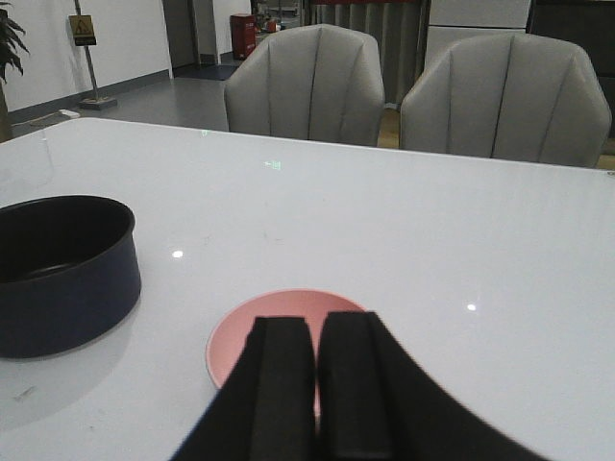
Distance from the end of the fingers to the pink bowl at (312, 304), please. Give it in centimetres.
29 cm.
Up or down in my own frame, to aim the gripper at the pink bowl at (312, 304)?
Down.
